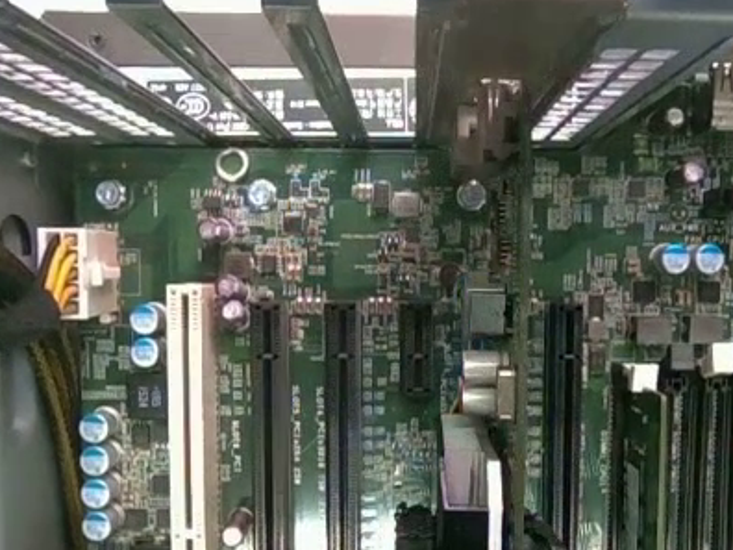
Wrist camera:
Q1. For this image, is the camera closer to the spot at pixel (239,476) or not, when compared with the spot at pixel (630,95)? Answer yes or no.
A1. No

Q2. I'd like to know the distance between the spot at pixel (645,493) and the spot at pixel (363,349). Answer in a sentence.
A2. The spot at pixel (645,493) and the spot at pixel (363,349) are 0.088 m apart.

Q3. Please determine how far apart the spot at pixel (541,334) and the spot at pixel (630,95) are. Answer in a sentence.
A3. The spot at pixel (630,95) lies at a distance from the spot at pixel (541,334) of about 0.081 m.

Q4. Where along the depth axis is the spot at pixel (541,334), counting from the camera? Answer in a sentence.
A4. The estimated depth of the spot at pixel (541,334) from the camera is 0.201 m.

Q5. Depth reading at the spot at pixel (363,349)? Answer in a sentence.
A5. The range from the camera to the spot at pixel (363,349) is 0.206 m.

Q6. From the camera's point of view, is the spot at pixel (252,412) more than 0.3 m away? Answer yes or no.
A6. No

